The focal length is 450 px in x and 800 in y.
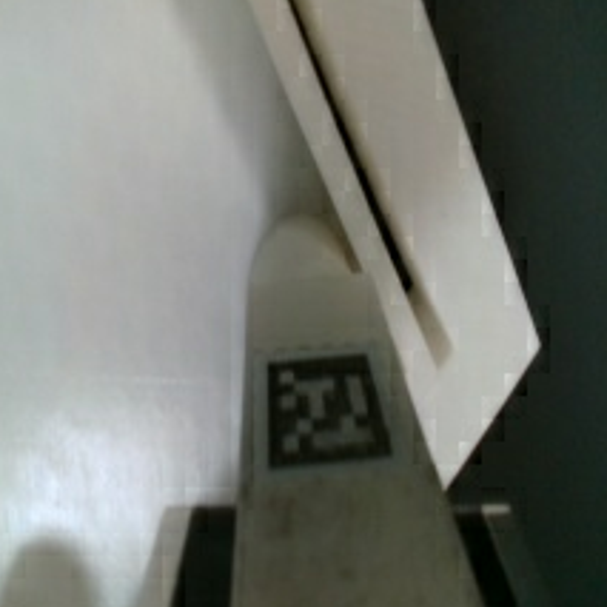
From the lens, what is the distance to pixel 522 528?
0.583 ft

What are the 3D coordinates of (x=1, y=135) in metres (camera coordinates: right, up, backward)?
(-0.078, 0.024, -0.117)

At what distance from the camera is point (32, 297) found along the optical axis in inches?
4.98

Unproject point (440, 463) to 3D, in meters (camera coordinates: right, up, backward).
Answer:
(0.039, -0.026, -0.129)

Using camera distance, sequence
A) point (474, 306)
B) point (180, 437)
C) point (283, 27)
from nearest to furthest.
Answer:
point (283, 27) → point (474, 306) → point (180, 437)

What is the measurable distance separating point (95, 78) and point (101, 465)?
0.215 ft

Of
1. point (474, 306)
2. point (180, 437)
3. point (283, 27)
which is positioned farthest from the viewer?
point (180, 437)

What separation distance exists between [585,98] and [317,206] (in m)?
0.089

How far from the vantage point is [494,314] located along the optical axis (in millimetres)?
122

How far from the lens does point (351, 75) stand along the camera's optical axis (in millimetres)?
103

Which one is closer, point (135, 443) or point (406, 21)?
point (406, 21)

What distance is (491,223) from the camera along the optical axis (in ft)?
0.381

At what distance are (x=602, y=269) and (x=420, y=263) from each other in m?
0.087

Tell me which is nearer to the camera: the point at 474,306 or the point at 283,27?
the point at 283,27

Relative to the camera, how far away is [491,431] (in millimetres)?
165

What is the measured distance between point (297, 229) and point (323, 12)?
0.126ft

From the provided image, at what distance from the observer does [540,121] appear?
0.470ft

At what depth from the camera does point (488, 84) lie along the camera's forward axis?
13.8 centimetres

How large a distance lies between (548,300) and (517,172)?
3.1cm

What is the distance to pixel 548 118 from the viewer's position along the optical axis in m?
0.144

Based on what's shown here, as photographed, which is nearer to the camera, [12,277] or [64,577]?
[12,277]

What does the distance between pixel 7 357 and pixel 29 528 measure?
3.2cm

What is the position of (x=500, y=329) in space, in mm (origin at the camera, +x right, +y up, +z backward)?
(54, -4, -124)
